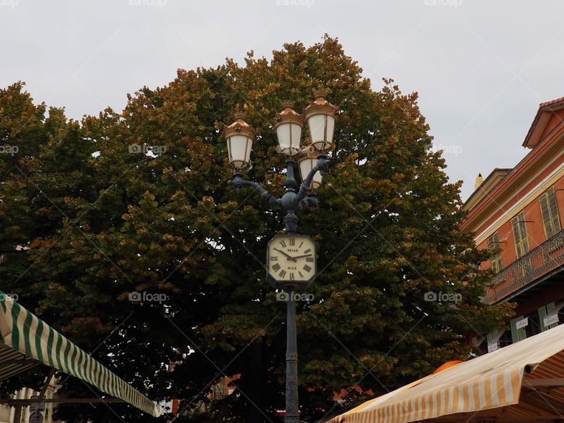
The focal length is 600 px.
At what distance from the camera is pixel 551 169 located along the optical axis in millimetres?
20422

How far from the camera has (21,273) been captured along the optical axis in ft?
50.6

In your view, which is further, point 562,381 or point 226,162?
point 226,162

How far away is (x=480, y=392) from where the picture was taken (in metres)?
4.09

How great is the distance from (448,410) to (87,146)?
1446 cm

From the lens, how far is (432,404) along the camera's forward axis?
4881mm

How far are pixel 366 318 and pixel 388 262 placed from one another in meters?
1.42

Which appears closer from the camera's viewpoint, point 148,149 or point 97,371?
point 97,371

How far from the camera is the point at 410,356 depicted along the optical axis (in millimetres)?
14391

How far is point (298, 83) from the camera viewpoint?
54.6 feet

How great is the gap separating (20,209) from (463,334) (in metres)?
12.0

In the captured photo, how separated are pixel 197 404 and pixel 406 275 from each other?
8.14m

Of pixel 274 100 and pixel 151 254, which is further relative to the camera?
pixel 274 100

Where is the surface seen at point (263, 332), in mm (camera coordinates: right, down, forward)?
(-430, 2808, 14054)

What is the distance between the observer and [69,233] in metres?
14.8

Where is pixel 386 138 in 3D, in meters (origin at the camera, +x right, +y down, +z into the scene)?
(2.89, -2.01, 16.52)

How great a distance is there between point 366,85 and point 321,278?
646 cm

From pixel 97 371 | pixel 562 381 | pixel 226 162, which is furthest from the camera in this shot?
pixel 226 162

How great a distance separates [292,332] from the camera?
7951mm

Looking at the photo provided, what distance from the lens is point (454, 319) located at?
49.3 feet

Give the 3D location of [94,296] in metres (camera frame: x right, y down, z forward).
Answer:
(-4.47, 2.01, 14.34)

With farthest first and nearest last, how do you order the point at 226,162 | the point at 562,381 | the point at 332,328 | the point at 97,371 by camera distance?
the point at 226,162
the point at 332,328
the point at 97,371
the point at 562,381

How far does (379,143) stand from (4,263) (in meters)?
10.6
